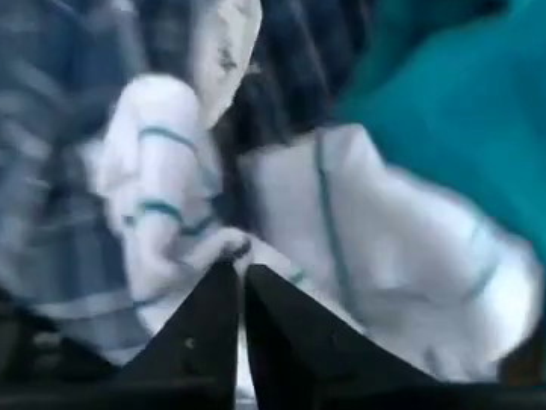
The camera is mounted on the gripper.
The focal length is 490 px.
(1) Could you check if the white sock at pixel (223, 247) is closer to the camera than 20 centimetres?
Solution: Yes.
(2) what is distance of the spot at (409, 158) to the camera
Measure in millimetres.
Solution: About 131 millimetres.
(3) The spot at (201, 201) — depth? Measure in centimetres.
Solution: 13.7 centimetres or so.
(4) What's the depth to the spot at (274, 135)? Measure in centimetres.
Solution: Approximately 14.9 centimetres.
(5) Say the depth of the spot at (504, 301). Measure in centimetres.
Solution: Roughly 13.4 centimetres from the viewpoint.
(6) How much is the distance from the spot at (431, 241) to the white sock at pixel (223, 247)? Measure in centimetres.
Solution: Close to 5.3 centimetres.
